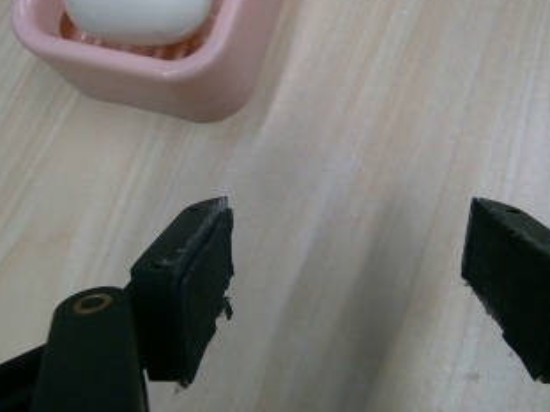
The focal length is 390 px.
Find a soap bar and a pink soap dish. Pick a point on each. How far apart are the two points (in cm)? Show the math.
Soap bar: pixel (133, 16), depth: about 12.4 cm
Pink soap dish: pixel (188, 80), depth: about 12.9 cm
Difference in the image plane: about 2.5 cm
Depth difference = 12.9 - 12.4 = 0.5 cm
Distance = sqrt(difference in the image plane^2 + depth difference^2) = sqrt(2.5^2 + 0.5^2) = 2.5 cm
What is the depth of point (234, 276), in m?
0.145
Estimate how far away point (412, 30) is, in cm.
16.0
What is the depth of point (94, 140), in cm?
16.0
